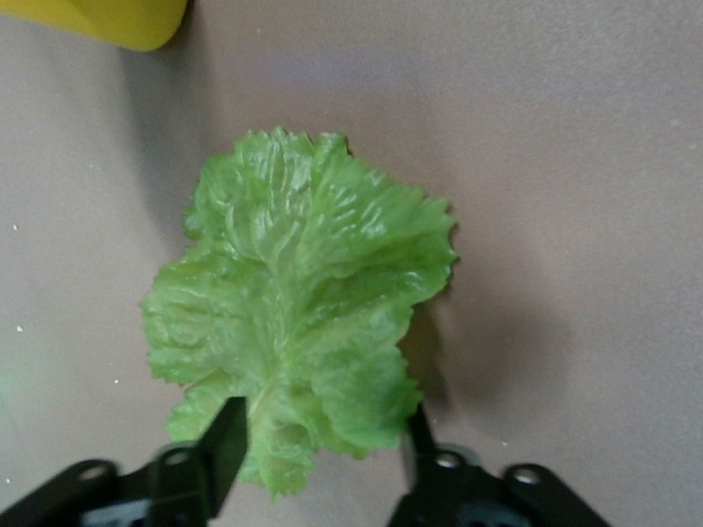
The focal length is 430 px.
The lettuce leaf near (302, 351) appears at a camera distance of 146 millimetres.
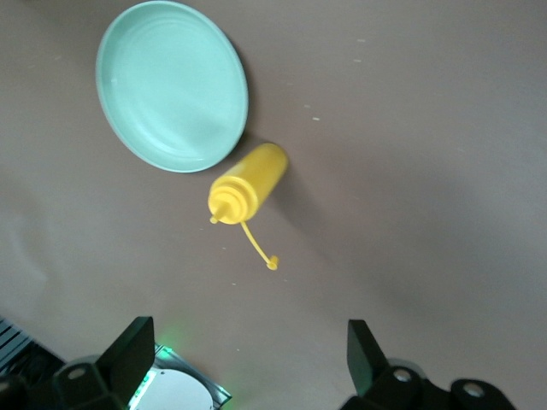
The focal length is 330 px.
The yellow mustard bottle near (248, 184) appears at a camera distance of 307 millimetres.
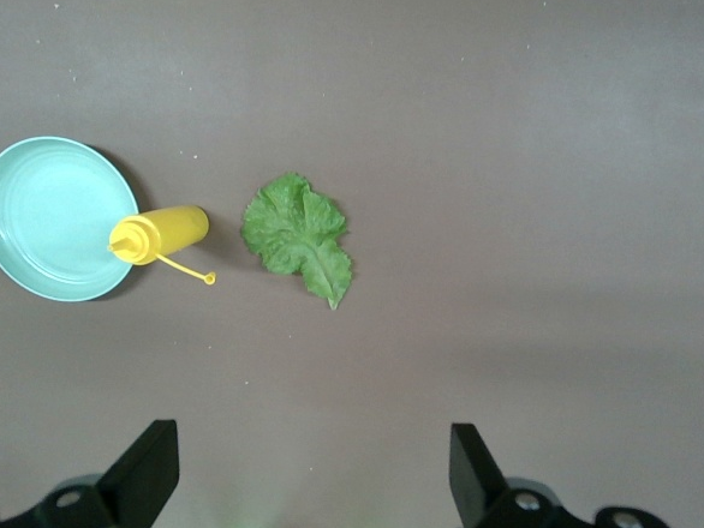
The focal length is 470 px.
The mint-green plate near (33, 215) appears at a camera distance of 570 millimetres.
